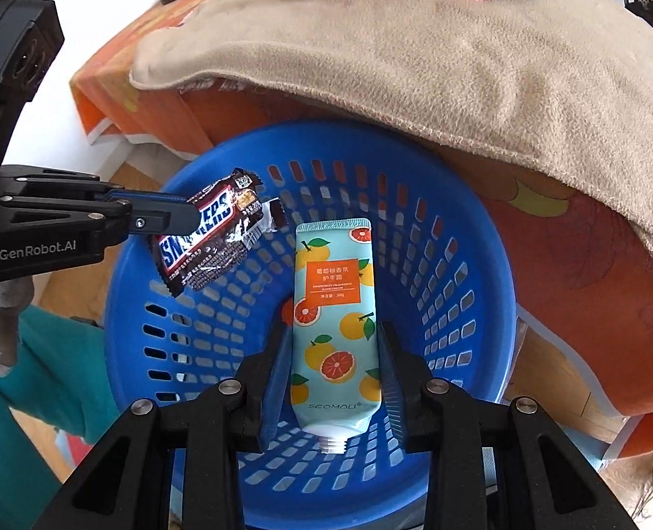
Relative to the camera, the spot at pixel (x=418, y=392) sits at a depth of 7.6 cm.
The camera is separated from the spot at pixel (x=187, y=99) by 22.0 cm.
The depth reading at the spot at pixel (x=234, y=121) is 22.8 cm.
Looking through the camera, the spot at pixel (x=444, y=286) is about 20.8 cm away.
